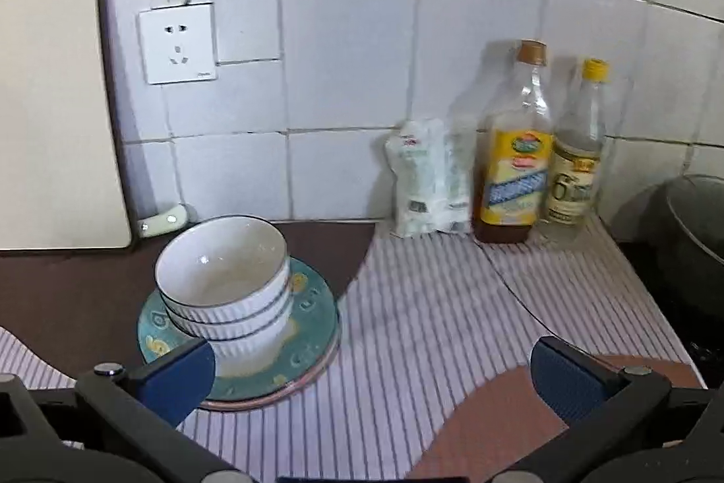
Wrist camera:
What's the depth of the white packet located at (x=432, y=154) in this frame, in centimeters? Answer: 58.9 cm
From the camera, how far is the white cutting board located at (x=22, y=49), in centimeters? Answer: 43.8 cm
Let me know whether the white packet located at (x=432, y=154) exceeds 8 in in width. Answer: no
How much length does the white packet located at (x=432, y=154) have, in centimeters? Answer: 13.7 cm
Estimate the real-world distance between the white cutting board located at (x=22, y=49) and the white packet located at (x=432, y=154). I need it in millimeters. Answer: 522 mm
